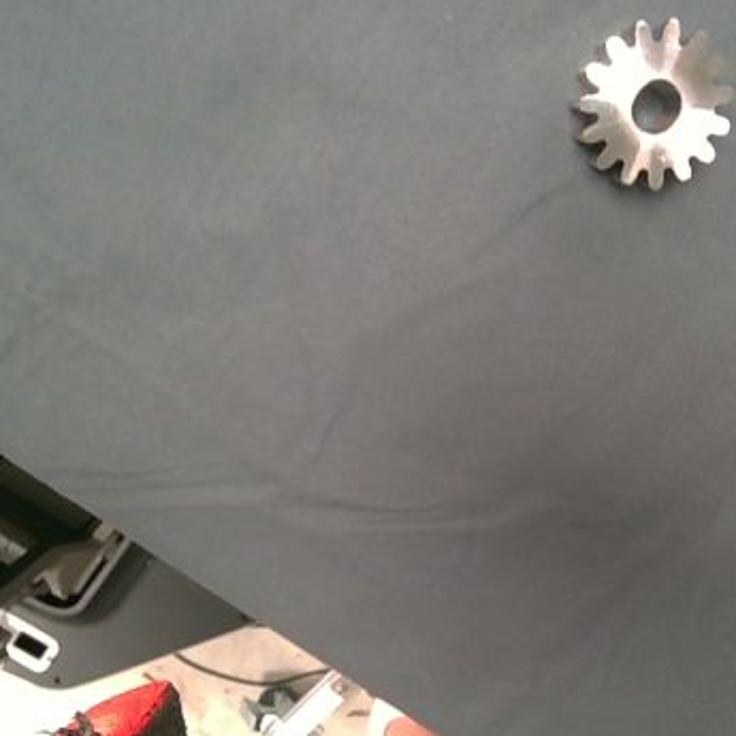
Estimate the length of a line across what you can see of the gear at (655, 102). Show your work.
True size ≈ 4.3 cm
Edges: (584, 94), (716, 109)
Apparent size = sqrt((716 - 584)^2 + (109 - 94)^2) = 133 px
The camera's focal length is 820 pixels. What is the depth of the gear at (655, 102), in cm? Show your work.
Depth = focal length * true size / apparent size = 820 * 4.3 / 133 = 26.5 cm
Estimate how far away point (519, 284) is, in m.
0.31
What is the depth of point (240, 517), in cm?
34.1
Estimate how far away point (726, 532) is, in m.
0.35
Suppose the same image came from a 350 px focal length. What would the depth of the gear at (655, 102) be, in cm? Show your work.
Depth = focal length * true size / apparent size = 350 * 4.3 / 133 = 11.3 cm
